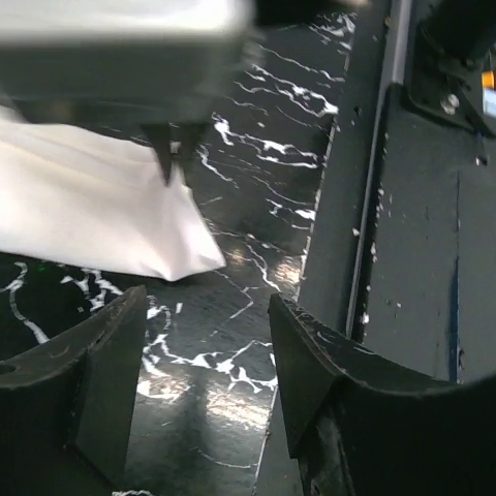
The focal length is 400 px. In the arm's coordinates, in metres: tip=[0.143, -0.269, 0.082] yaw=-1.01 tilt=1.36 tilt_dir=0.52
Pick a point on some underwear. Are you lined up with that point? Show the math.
Underwear: pixel (38, 197)
Going straight down, the gripper lands at: (185, 352)
Error right in the picture ~ -0.089 m
Error up in the picture ~ 0.082 m
Picture right, in the arm's axes = (cos(yaw), sin(yaw)) = (cos(-1.01), sin(-1.01)) = (0.532, -0.847)
Picture up, in the arm's axes = (-sin(yaw), cos(yaw)) = (0.847, 0.532)
Move = error right * picture right + error up * picture up = -0.089 * (0.532, -0.847) + 0.082 * (0.847, 0.532) = (0.022, 0.119) m
New position = tip + move = (0.143, -0.269) + (0.022, 0.119) = (0.165, -0.150) m
Length of the move = sqrt(0.022**2 + 0.119**2) = 0.121 m
Lined up (within 0.02 m)? 0.121 >= 0.02, so no
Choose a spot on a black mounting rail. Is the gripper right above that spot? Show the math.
Black mounting rail: pixel (369, 212)
Going straight down, the gripper lands at: (185, 352)
Error right in the picture ~ 0.129 m
Error up in the picture ~ 0.109 m
Picture right, in the arm's axes = (cos(yaw), sin(yaw)) = (cos(-1.01), sin(-1.01)) = (0.532, -0.847)
Picture up, in the arm's axes = (-sin(yaw), cos(yaw)) = (0.847, 0.532)
Move = error right * picture right + error up * picture up = 0.129 * (0.532, -0.847) + 0.109 * (0.847, 0.532) = (0.161, -0.051) m
New position = tip + move = (0.143, -0.269) + (0.161, -0.051) = (0.304, -0.320) m
Length of the move = sqrt(0.161**2 + (-0.051)**2) = 0.169 m
Lined up (within 0.02 m)? 0.169 >= 0.02, so no
